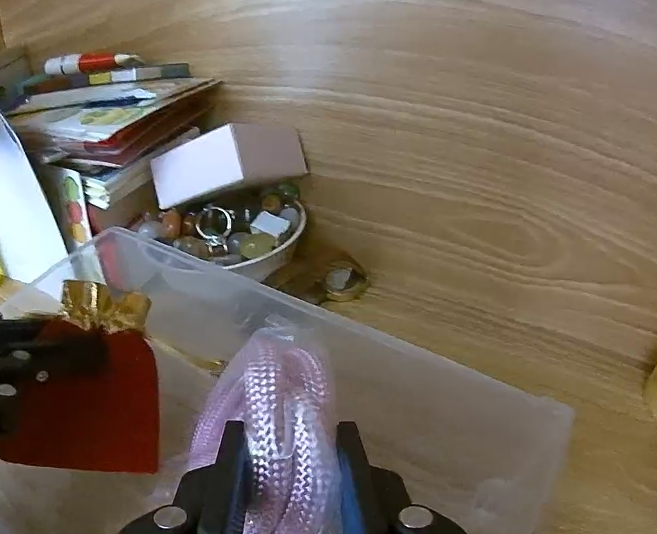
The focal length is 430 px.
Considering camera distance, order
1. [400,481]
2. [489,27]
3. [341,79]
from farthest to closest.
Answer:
[341,79] → [489,27] → [400,481]

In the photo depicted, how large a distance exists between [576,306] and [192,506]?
0.27 meters

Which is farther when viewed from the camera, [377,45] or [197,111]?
[197,111]

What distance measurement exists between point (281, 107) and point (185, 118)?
0.212 ft

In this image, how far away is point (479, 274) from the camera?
27.8cm

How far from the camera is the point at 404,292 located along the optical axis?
0.998ft

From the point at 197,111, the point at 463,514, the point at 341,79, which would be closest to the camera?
the point at 463,514

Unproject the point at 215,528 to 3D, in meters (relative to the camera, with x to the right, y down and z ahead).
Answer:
(-0.020, 0.047, 0.066)

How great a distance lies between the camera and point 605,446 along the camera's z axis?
0.20 meters

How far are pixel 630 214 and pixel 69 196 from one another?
347 mm

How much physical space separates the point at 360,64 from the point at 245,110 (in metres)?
0.09

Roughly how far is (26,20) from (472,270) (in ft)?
1.55

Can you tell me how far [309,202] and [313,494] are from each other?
233mm

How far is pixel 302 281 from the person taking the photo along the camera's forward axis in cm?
30.0

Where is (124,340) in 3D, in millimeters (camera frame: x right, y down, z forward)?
(-92, 32, 178)

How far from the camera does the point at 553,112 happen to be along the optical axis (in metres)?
0.20

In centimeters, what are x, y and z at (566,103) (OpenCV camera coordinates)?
(13.1, -9.4, 19.9)

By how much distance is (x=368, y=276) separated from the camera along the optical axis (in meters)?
0.31

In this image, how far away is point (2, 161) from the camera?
0.23 metres

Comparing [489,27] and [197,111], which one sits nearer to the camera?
[489,27]

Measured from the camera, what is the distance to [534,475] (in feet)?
0.40

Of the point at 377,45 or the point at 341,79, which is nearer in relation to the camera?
the point at 377,45

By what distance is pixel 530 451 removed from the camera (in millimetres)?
146
